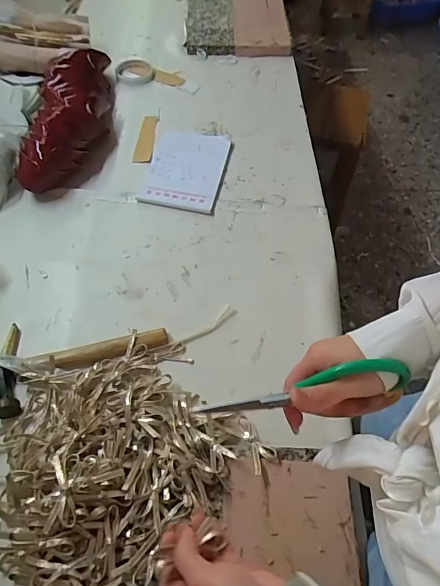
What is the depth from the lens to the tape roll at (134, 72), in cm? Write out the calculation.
Edges: (115, 72), (154, 73)
Real size across the view ≈ 10.0 cm
Size in pixels = √((154 - 115)² + (73 - 72)²) = 39 px
Focal length ≈ 400 px
Depth = focal length × real size / size in pixels = 400 × 10.0 / 39 = 102.6 cm
